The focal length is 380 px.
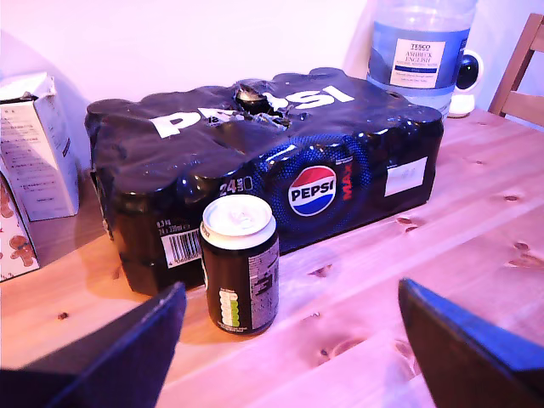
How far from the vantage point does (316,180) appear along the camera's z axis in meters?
0.401

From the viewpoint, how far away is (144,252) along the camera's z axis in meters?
0.346

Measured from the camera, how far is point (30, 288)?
0.389 meters

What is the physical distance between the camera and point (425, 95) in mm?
634

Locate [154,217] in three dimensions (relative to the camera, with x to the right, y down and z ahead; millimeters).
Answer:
(-106, 7, 329)

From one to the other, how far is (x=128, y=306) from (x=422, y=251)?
0.316m

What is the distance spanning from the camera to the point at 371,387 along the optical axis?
0.998ft

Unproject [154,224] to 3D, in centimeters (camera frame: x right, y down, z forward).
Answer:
(-10.7, 1.4, 33.3)

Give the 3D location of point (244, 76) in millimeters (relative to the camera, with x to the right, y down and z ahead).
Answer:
(-52, -206, 602)

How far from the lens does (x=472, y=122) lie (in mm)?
734

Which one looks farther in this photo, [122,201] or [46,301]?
[46,301]

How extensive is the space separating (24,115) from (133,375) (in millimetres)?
408

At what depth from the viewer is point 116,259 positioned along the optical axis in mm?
422

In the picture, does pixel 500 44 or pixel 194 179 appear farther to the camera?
pixel 500 44

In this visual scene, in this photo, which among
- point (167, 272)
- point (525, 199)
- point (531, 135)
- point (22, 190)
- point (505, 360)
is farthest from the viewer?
point (531, 135)

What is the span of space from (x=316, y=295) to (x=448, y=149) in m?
0.405

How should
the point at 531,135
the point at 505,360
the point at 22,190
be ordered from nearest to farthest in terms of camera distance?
the point at 505,360 < the point at 22,190 < the point at 531,135

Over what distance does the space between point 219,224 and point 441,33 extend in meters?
0.492

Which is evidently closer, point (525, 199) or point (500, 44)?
point (525, 199)

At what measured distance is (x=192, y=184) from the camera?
0.336 meters

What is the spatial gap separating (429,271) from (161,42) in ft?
1.461

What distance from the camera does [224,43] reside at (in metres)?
0.561

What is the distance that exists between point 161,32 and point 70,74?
5.08 inches
